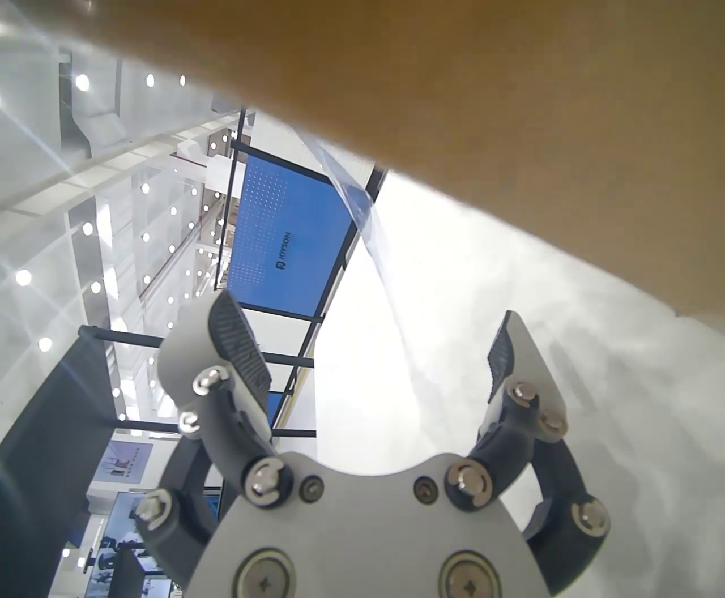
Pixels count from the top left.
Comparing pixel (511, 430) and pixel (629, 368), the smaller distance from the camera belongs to pixel (511, 430).
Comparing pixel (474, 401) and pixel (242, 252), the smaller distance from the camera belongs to pixel (474, 401).
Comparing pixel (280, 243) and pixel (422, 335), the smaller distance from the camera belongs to pixel (422, 335).
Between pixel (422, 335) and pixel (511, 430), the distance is 15.7 centimeters.
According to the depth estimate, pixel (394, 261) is 30.3 centimeters from the camera.
